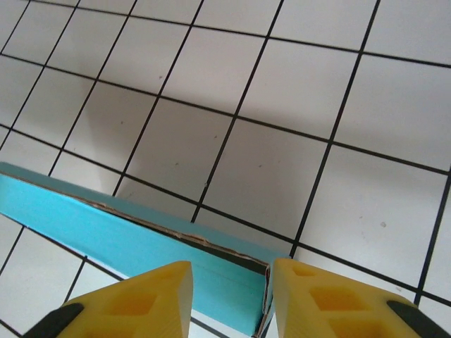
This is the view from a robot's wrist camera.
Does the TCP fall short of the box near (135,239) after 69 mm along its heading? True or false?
False
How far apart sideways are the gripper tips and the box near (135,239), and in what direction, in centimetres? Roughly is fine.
left by 5
